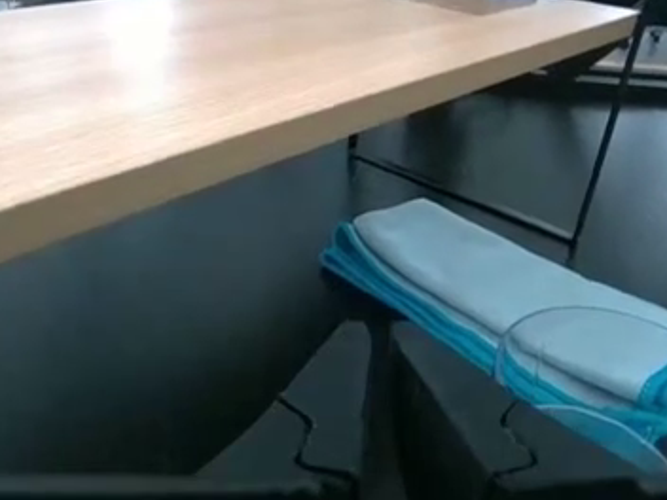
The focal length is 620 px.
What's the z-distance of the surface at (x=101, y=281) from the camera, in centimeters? About 35.7 centimeters from the camera.
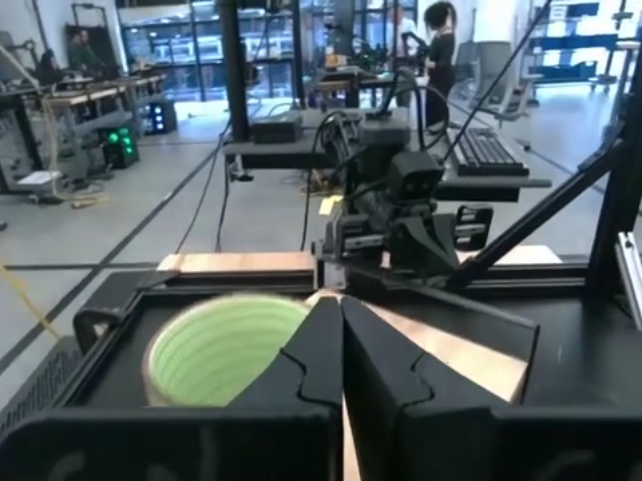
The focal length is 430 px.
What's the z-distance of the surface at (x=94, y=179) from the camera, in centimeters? About 460.8 centimeters from the camera.
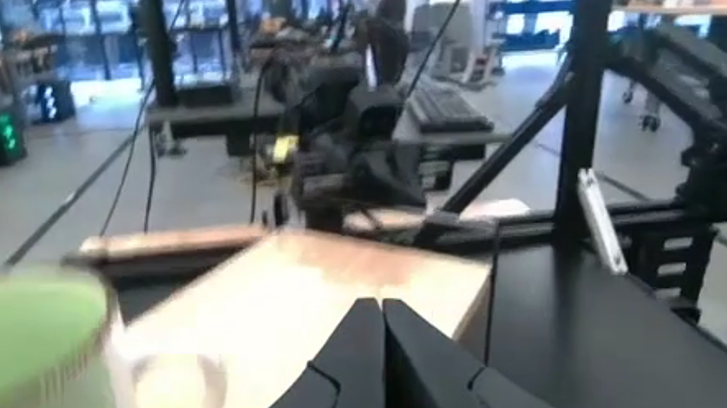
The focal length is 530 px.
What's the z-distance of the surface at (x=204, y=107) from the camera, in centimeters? About 122.9 centimeters from the camera.
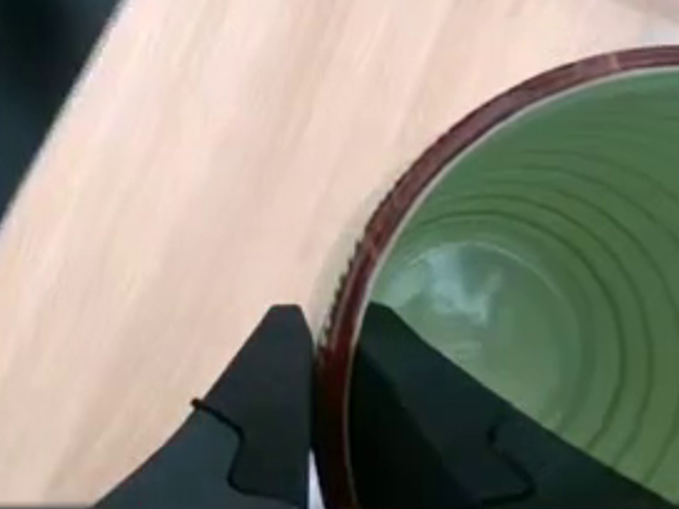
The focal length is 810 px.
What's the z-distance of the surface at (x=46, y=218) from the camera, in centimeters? About 23.9 centimeters from the camera.
